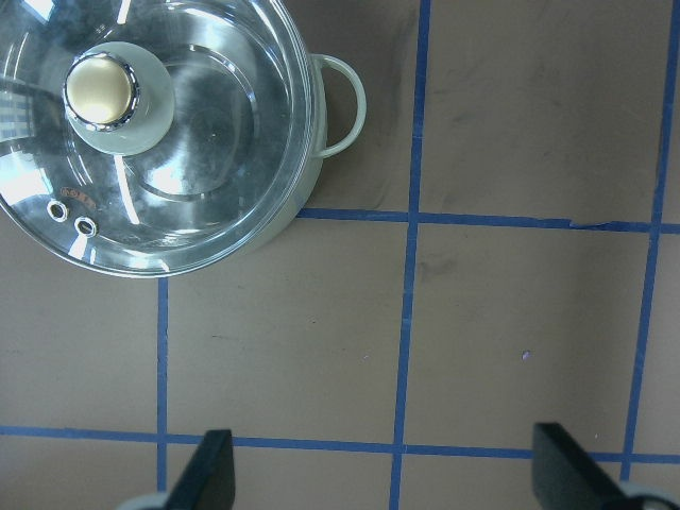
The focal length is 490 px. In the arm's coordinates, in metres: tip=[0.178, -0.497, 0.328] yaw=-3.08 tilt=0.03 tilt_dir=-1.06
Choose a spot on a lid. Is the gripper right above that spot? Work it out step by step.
Lid: pixel (156, 117)
Where the gripper would land: (361, 293)
Gap right in the image ≈ -0.125 m
Gap up in the image ≈ 0.136 m
Image right, in the arm's axes = (cos(yaw), sin(yaw)) = (cos(-3.08), sin(-3.08)) = (-0.998, -0.062)
Image up, in the arm's axes = (-sin(yaw), cos(yaw)) = (0.062, -0.998)
Move = gap right × image right + gap up × image up = -0.125 × (-0.998, -0.062) + 0.136 × (0.062, -0.998) = (0.133, -0.128) m
New position = tip + move = (0.178, -0.497) + (0.133, -0.128) = (0.311, -0.625) m
Distance to move = √(0.133² + (-0.128)²) = 0.185 m
Lined up (within 0.02 m)? 0.185 ≥ 0.02, so no
